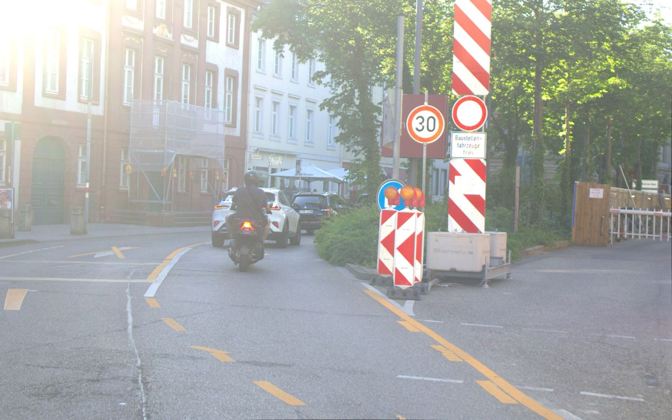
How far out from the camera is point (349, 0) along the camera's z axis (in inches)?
1316

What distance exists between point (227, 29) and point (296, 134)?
416 inches

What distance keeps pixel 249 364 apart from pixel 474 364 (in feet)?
6.34

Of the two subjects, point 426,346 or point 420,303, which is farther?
point 420,303

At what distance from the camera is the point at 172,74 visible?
5155 centimetres

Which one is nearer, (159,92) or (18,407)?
(18,407)

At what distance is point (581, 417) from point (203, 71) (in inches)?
1864

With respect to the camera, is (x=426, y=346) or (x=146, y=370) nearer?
(x=146, y=370)

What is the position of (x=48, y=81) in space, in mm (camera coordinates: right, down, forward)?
(-10112, -4366, 42457)

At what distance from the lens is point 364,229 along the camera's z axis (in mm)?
22798

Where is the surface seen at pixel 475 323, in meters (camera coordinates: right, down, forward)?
(1.57, 1.29, 13.23)

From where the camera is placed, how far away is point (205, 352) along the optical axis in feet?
33.6

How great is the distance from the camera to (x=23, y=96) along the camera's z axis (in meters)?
41.1

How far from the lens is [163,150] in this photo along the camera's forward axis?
48253 millimetres

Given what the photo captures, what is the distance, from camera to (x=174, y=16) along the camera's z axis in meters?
51.5

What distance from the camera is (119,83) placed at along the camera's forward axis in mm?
46945

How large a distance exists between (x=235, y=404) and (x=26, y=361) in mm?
2438

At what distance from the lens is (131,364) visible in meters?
9.56

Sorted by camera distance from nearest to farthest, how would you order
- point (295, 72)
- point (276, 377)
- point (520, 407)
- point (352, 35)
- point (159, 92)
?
point (520, 407) < point (276, 377) < point (352, 35) < point (159, 92) < point (295, 72)

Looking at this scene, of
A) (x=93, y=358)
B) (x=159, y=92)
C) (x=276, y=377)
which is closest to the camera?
(x=276, y=377)

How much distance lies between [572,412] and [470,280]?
11584mm

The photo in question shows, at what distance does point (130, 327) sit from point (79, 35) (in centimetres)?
3432

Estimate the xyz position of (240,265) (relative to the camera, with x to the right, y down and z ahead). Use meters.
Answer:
(-1.63, 1.03, 20.92)
